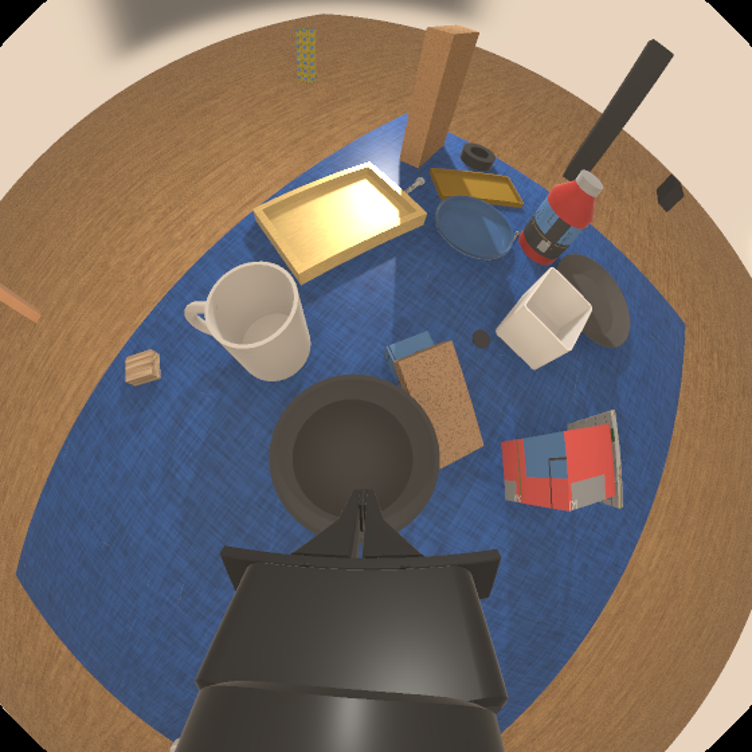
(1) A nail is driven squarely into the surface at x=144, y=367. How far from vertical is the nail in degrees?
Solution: 3
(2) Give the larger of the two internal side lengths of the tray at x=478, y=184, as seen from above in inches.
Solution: 4.9
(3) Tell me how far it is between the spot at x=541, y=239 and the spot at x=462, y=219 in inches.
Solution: 4.1
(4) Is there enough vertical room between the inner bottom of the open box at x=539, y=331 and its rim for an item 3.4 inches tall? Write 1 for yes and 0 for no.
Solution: 0
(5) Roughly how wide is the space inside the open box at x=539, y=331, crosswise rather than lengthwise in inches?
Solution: 2.3
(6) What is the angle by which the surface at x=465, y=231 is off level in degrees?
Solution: 0
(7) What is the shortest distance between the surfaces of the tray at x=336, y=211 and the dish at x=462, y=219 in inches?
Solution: 0.5
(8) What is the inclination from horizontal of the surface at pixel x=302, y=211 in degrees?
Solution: 0
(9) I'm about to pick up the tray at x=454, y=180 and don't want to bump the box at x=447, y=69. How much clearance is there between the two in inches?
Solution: 0.7
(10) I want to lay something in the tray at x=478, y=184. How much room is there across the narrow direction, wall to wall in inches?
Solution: 2.3
